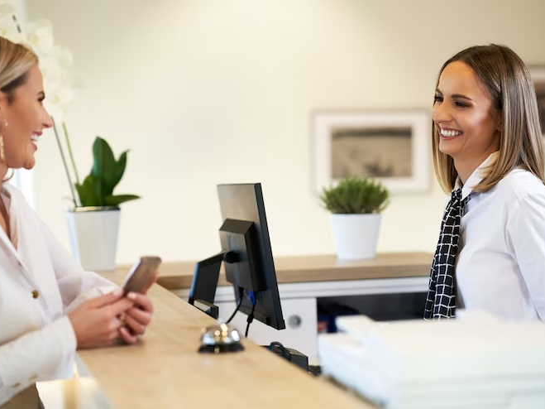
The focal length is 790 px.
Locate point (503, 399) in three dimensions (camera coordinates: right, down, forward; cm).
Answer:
(31, 26, 106)

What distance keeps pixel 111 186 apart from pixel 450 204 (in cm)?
146

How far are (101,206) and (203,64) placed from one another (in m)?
2.41

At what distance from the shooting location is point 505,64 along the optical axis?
230 centimetres

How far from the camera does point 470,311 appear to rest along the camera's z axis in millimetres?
1199

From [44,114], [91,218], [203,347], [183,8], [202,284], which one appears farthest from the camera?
[183,8]

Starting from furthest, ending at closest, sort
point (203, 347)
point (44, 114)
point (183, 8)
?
point (183, 8) > point (44, 114) > point (203, 347)

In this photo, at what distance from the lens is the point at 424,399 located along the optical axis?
1.02 metres

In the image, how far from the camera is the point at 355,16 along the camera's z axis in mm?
5627

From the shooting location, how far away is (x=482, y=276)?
7.17 feet

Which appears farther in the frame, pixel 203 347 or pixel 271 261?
pixel 271 261

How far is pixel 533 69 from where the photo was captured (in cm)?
586

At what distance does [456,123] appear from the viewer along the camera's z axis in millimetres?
2340

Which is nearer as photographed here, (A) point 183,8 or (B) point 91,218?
(B) point 91,218

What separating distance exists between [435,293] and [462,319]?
1.20 m

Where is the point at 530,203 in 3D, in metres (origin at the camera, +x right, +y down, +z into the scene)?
(0.69, 0.00, 2.11)

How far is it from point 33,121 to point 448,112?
121 centimetres

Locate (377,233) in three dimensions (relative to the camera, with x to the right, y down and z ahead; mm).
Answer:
(440, 120, 3296)

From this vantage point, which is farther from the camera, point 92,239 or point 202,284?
point 92,239

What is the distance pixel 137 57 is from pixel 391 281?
2960 millimetres

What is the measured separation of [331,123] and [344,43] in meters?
0.59

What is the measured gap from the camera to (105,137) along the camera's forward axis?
5251 mm

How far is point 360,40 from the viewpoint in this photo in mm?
5638
